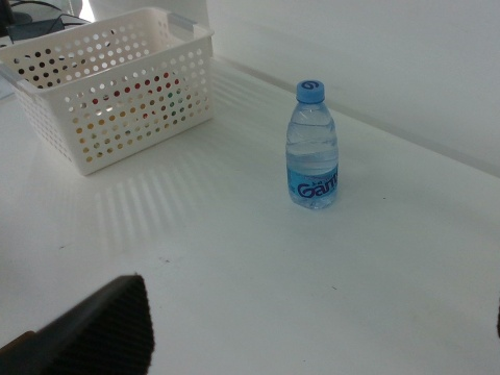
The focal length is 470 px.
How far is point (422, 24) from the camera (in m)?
0.671
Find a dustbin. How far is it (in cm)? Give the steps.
Pixel: (111, 83)
Edge pixels: (28, 118), (212, 36)
Apparent size = sqrt((212 - 28)^2 + (118 - 36)^2) = 201 px
Real size ≈ 28.1 cm
Depth = focal length * real size / apparent size = 470 * 28.1 / 201 = 65.7 cm
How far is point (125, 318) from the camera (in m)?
0.110
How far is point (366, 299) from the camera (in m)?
0.488
